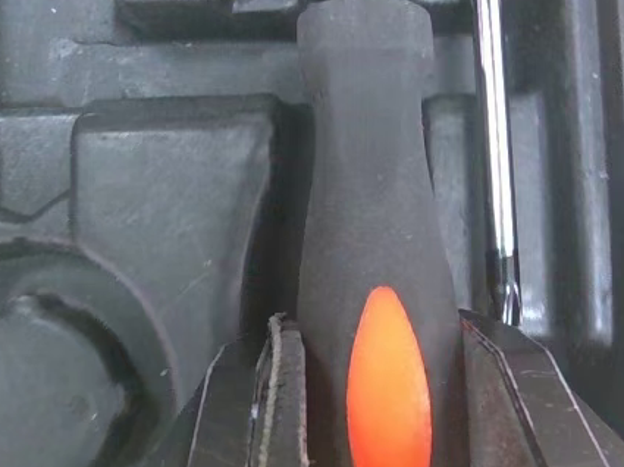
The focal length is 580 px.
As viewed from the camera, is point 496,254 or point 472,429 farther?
point 496,254

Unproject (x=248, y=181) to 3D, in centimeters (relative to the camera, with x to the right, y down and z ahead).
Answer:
(-1.1, -0.9, 9.8)

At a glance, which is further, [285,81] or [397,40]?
[285,81]

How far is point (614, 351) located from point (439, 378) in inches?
1.37

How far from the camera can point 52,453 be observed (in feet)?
0.317

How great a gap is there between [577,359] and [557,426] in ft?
0.129

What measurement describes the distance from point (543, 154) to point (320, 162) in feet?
0.141

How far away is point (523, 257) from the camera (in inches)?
3.97

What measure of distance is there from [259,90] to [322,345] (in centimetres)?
5.4

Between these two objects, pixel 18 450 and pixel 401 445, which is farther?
pixel 18 450

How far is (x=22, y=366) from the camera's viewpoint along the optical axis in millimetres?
99

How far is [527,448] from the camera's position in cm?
6.1

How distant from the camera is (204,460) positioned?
0.197ft

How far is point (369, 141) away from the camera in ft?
0.274

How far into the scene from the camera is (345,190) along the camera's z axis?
0.083m

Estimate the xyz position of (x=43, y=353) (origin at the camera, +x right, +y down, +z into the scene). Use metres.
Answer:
(-0.046, 0.020, 0.098)

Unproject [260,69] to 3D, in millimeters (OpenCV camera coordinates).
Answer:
(-10, -31, 112)

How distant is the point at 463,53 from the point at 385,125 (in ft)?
0.116

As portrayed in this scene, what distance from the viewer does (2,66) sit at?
4.49 inches

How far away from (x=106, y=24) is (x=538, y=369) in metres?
0.099

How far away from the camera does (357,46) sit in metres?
0.085
